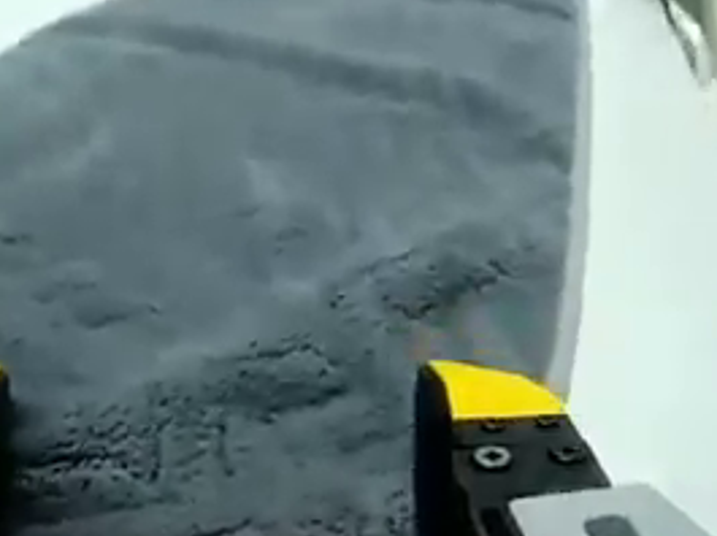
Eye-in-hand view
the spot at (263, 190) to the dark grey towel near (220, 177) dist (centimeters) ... 1.7
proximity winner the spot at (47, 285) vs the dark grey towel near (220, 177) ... spot at (47, 285)
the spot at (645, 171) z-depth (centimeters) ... 20.0
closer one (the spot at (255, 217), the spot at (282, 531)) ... spot at (282, 531)
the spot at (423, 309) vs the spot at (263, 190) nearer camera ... spot at (423, 309)
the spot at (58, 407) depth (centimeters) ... 11.8
